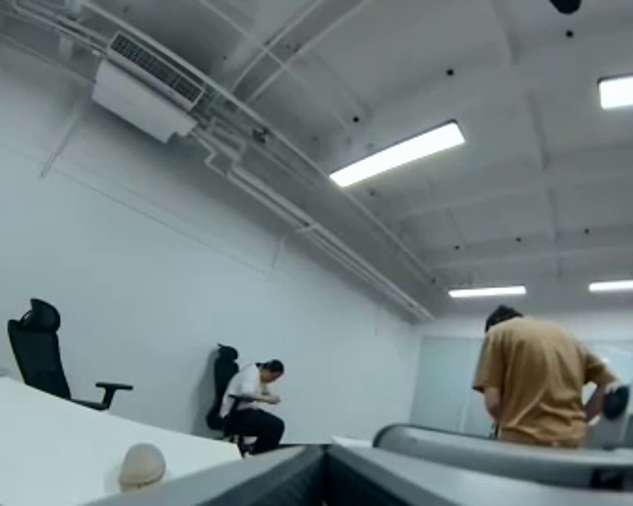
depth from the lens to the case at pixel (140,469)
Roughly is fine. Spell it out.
thirty-three centimetres

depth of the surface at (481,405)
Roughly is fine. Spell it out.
three hundred seventy-three centimetres

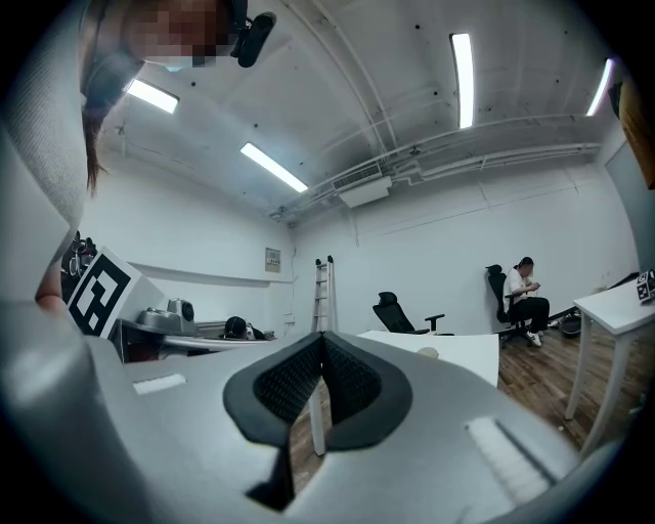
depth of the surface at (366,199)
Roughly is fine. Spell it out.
two hundred seventy-four centimetres

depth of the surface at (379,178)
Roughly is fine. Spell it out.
two hundred twenty-seven centimetres

